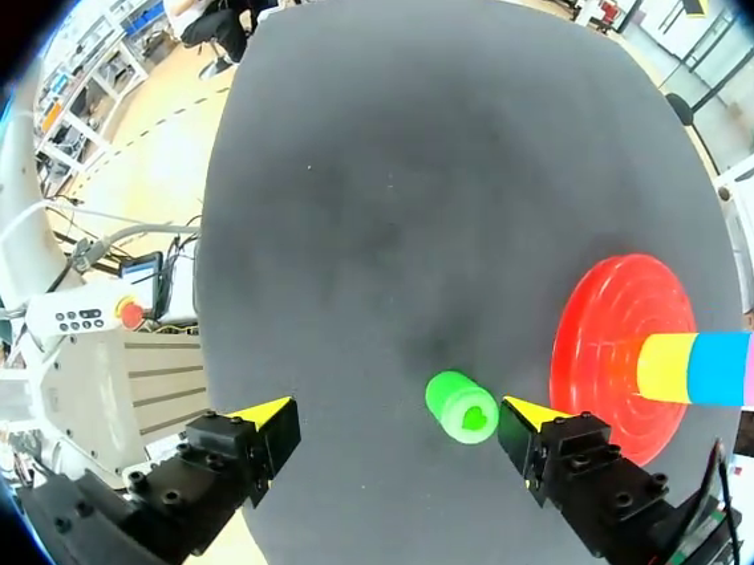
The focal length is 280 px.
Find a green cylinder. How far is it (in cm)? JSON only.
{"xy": [462, 406], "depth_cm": 10.3}
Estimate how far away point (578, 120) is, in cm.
18.7
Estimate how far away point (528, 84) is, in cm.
19.1
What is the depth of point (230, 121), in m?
0.176
